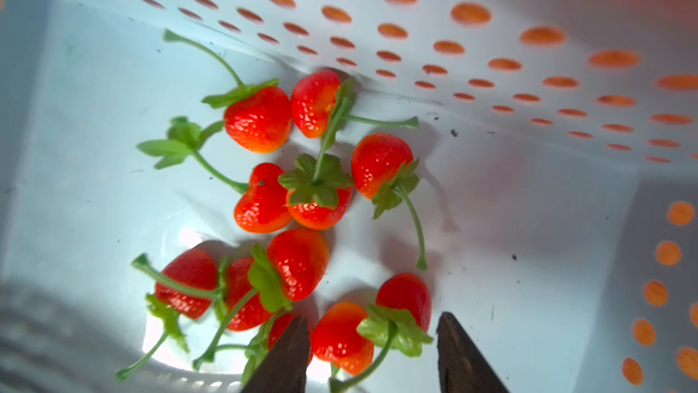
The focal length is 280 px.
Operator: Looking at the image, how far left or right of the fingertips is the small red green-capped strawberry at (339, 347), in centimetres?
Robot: Roughly 1.5 centimeters to the left.
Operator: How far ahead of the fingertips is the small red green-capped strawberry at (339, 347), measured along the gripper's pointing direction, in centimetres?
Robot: Roughly 1.0 centimeters ahead of the tips.
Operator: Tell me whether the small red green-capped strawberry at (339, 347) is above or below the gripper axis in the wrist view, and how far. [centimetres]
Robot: Moving 2.3 centimeters down aligns it.
